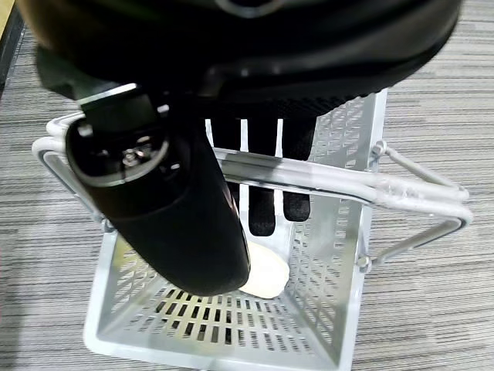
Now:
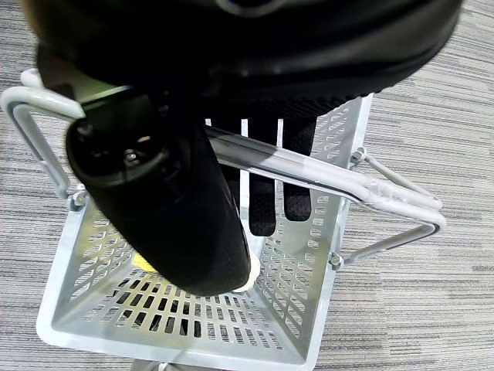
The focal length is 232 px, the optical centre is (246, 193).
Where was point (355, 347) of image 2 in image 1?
[398, 338]
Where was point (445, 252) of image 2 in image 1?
[487, 232]
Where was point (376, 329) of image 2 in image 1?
[418, 318]
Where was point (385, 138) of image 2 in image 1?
[405, 120]
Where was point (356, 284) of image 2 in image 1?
[393, 274]
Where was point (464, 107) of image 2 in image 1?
[487, 76]
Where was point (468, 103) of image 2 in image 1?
[490, 70]
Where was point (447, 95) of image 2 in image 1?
[466, 65]
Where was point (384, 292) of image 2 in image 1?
[423, 280]
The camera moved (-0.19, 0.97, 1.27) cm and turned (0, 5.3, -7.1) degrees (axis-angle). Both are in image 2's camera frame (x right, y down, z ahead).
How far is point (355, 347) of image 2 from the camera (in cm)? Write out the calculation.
Same point in image 1: (398, 338)
Lens distortion: small
With the camera's turn undone = (398, 338) rotated by (0, -5.3, 7.1) degrees = (351, 346)
Disparity in x = 351 − 355 = -4 px, too small to triangulate
Estimated depth ≈ 54.3 cm
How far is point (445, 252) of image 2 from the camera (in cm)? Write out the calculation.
Same point in image 1: (487, 232)
Lens distortion: small
With the camera's turn undone = (487, 232) rotated by (0, -5.3, 7.1) degrees = (440, 255)
Disparity in x = 440 − 445 = -5 px, too small to triangulate
Estimated depth ≈ 65.3 cm
